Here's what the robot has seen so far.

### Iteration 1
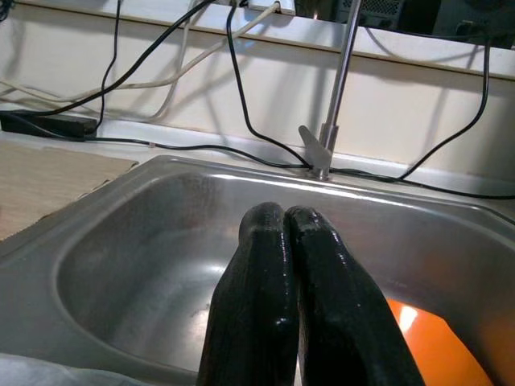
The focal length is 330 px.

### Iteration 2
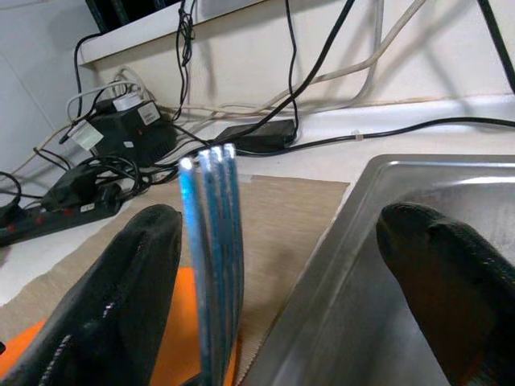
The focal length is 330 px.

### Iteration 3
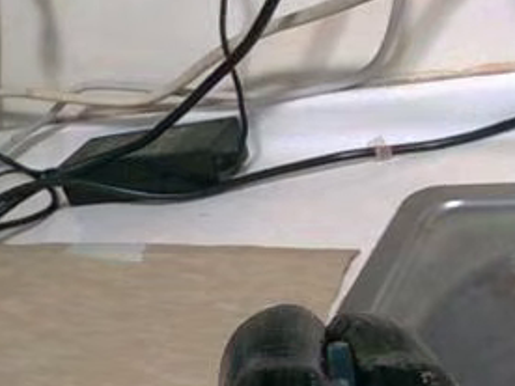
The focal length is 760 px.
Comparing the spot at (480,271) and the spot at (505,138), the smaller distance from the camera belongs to the spot at (480,271).
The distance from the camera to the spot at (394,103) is fifty centimetres.
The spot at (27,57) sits sixty-three centimetres from the camera.
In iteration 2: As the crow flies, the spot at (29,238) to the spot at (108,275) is sixty-one centimetres.
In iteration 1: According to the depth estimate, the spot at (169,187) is forty-five centimetres from the camera.
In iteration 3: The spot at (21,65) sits sixty-three centimetres from the camera.
